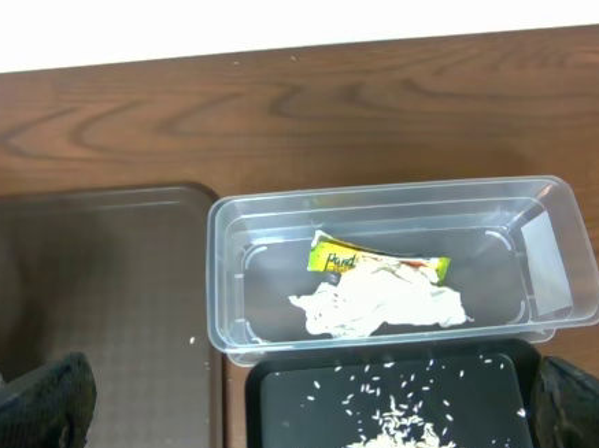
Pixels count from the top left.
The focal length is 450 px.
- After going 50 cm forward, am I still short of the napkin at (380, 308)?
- nope
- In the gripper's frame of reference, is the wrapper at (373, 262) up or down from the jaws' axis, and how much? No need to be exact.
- 14 cm down
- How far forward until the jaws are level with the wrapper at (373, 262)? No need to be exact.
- 32 cm
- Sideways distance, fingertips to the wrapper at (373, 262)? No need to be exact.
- 6 cm to the right
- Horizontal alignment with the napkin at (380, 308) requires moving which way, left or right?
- right
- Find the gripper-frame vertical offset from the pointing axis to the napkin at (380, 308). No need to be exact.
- 17 cm down
